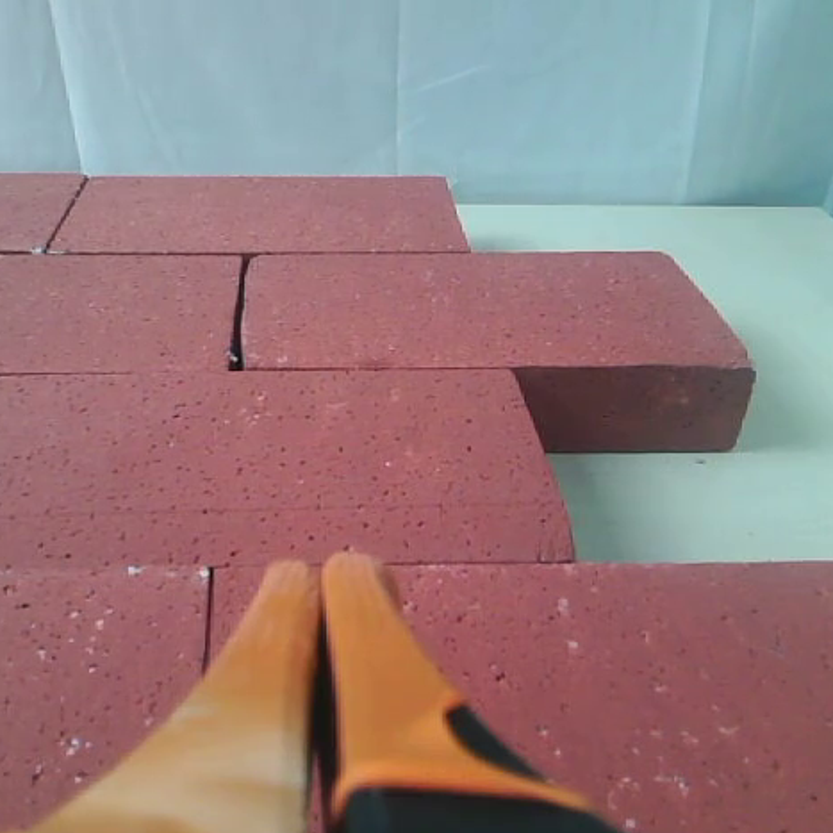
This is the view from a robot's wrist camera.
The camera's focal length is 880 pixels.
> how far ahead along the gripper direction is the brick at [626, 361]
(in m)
0.274 m
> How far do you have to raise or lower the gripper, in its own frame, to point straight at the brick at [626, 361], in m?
down 0.054 m
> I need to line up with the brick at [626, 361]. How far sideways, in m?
right 0.138 m
